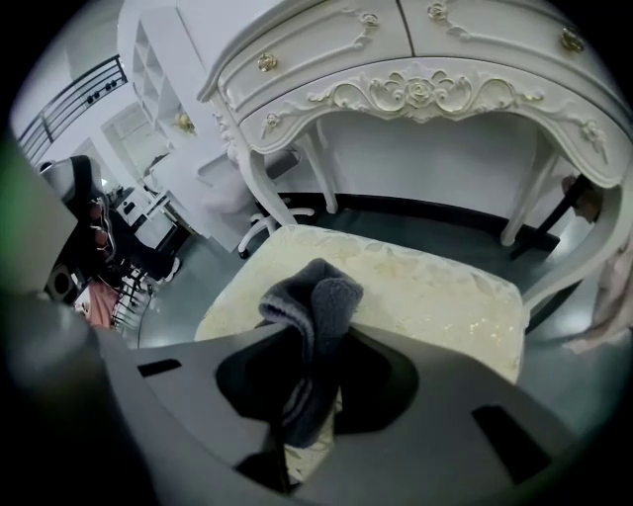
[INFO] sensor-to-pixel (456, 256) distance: 51.2 centimeters
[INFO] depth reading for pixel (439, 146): 40.7 centimeters
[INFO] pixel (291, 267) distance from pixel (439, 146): 67.7 centimeters
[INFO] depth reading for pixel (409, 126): 41.4 centimeters
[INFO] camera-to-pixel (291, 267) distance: 17.0 centimeters
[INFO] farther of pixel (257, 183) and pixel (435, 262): pixel (257, 183)
